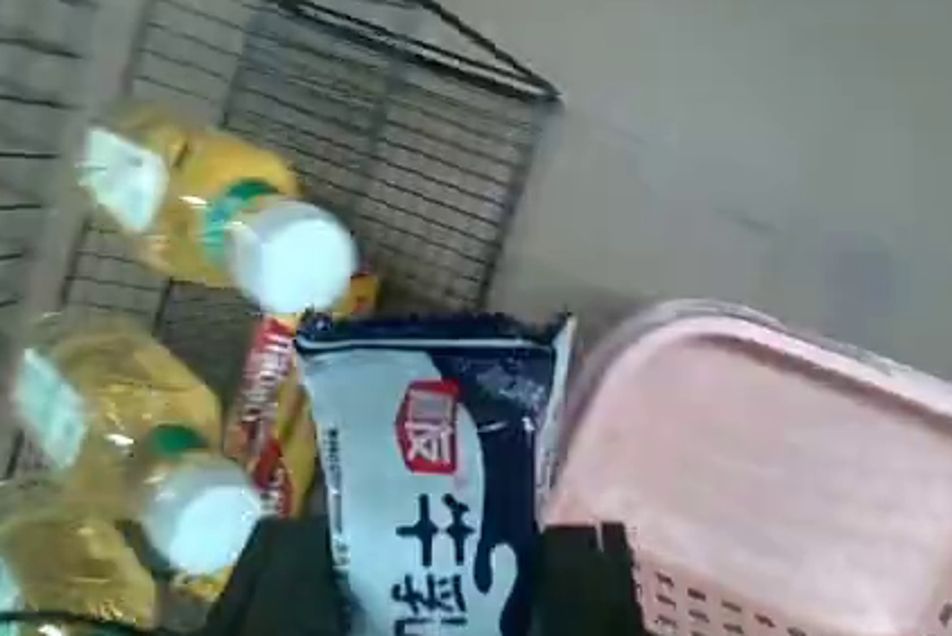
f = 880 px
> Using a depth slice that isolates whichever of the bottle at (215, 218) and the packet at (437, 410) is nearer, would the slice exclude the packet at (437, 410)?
No
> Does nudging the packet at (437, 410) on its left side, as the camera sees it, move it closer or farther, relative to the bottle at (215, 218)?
Farther
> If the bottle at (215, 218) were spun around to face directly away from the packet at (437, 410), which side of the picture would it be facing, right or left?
Left
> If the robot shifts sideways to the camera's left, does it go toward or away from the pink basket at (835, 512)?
Away from
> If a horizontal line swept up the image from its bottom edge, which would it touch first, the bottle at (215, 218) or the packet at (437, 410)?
The packet
